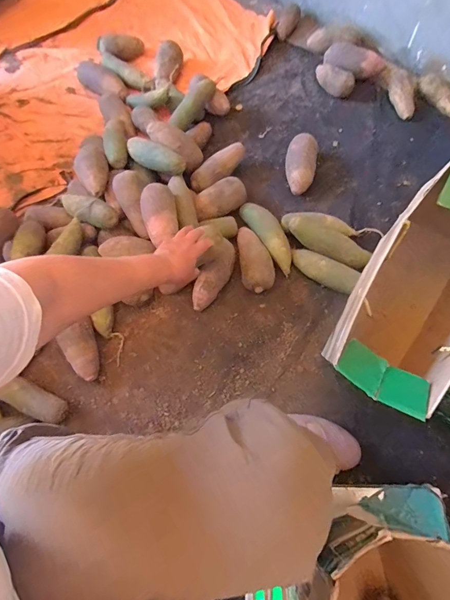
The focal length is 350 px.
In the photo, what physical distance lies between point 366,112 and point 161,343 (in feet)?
2.73

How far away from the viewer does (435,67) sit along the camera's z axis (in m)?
0.92

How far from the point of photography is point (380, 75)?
93.9 centimetres

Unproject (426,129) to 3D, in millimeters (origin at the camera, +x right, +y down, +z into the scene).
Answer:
(539, -458, 908)

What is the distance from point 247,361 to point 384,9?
1.00 m

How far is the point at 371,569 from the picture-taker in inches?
19.65

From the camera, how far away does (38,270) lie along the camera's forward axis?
0.33 meters

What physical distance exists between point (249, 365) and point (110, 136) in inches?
25.31

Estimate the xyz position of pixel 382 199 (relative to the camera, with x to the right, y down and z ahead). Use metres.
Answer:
(0.390, -0.250, 0.846)

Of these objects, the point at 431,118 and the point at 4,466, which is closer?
the point at 4,466

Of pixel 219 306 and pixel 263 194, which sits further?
pixel 263 194

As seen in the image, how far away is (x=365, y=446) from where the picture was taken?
661 mm

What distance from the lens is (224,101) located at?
36.37 inches

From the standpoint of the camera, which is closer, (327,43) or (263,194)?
(263,194)

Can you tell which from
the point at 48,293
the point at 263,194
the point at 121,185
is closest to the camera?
the point at 48,293

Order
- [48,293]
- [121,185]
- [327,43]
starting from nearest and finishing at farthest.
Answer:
[48,293] < [121,185] < [327,43]

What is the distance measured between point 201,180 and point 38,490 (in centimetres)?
73.4

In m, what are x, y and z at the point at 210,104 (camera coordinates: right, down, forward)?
(-0.037, -0.521, 0.914)

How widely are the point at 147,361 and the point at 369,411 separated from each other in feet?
1.53

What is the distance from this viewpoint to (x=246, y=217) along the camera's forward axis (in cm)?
82.7

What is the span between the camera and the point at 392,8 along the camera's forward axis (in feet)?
2.94

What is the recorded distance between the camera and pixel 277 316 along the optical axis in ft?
2.53

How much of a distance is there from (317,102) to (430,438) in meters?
0.90
